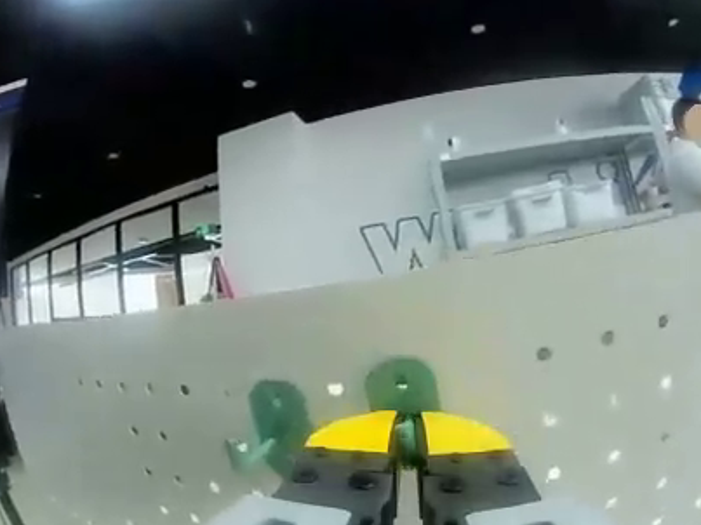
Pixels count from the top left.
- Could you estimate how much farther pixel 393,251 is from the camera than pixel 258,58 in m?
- 0.54 meters
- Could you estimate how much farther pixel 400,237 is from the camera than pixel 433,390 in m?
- 2.51 meters
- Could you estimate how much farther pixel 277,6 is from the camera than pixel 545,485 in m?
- 1.57 meters
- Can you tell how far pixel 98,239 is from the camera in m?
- 4.26 meters
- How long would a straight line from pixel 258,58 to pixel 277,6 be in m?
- 0.47 meters
